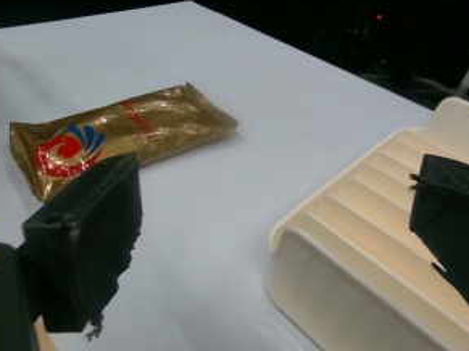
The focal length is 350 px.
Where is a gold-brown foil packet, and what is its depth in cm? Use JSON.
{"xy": [166, 121], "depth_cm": 34.6}
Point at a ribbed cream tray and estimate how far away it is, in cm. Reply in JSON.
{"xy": [356, 287], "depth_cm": 15.8}
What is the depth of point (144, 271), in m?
0.244
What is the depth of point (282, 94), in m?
0.466
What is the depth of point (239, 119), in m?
0.405
